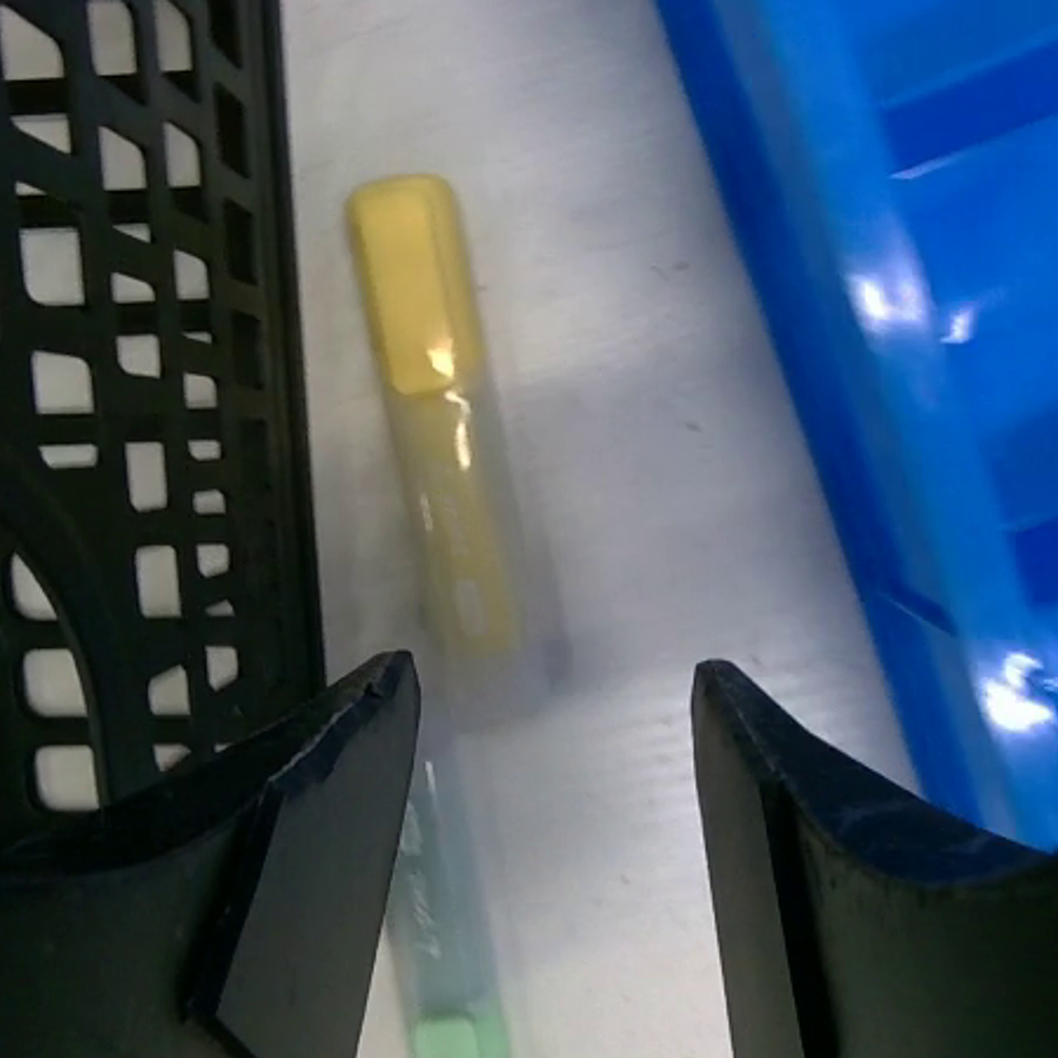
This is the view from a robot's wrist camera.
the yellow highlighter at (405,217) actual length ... 11.4 cm.
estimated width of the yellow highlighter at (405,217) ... 2.3 cm.
